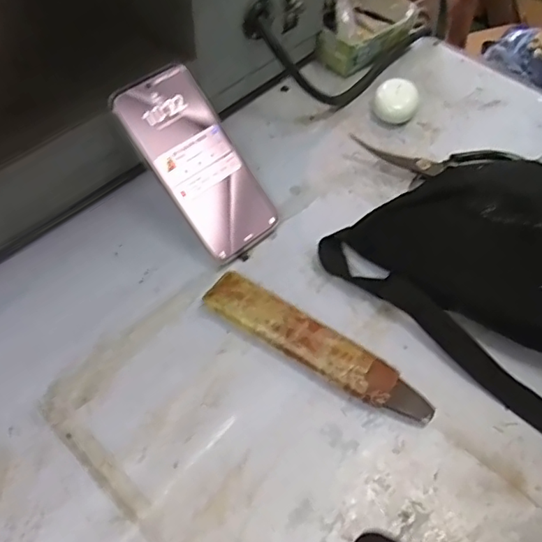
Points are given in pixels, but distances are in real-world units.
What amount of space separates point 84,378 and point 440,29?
1.78m

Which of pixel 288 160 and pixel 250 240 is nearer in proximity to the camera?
pixel 250 240

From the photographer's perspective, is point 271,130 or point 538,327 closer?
point 538,327

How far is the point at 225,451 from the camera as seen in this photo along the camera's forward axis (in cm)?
37.6

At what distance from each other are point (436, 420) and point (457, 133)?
0.32 meters

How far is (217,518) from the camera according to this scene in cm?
35.2

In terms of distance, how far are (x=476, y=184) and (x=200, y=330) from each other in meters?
0.25

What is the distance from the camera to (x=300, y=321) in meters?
0.42

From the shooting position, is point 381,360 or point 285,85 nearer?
point 381,360

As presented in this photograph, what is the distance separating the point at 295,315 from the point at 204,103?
0.20 meters

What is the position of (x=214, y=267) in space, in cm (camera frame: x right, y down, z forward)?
(-4.9, -0.3, 46.3)

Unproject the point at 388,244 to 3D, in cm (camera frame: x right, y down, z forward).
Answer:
(10.0, -2.2, 45.9)

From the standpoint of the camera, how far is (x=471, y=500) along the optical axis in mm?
357

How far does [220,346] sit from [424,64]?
43.0cm

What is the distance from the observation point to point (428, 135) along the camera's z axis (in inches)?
22.38

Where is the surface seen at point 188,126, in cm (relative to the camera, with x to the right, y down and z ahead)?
(-7.0, -12.3, 45.8)

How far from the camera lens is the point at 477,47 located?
6.270 feet

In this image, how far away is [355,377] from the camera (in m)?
0.39

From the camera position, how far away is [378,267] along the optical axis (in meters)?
0.46

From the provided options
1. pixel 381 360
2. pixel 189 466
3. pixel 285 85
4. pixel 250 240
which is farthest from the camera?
pixel 285 85

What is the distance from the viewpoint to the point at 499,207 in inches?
16.54

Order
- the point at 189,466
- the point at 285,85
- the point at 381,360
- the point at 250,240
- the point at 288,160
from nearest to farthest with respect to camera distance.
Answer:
the point at 189,466
the point at 381,360
the point at 250,240
the point at 288,160
the point at 285,85

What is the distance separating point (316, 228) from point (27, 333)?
0.26 meters
